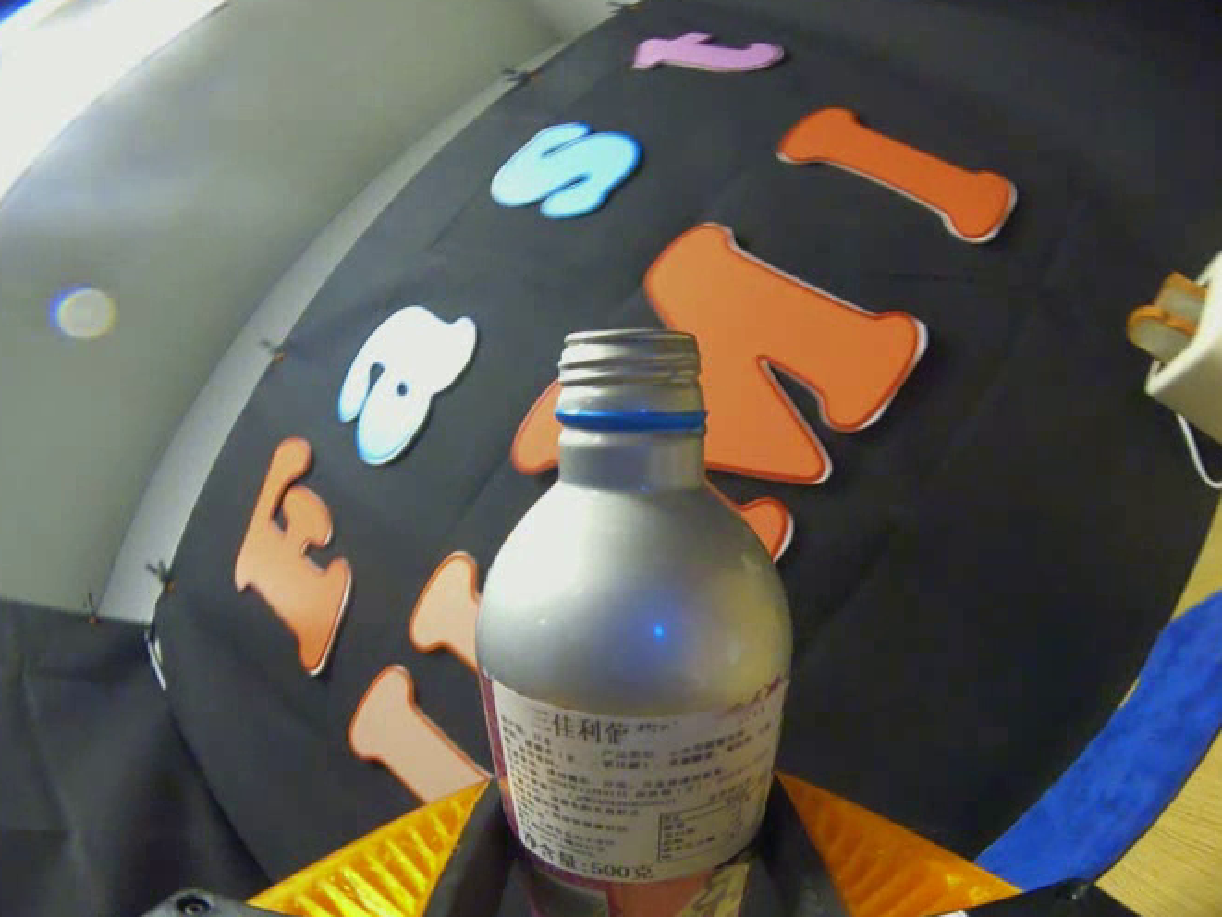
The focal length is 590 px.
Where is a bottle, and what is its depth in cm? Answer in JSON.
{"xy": [635, 642], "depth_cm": 8.7}
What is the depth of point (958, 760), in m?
0.387
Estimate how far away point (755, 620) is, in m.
0.095
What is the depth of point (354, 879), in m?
0.082
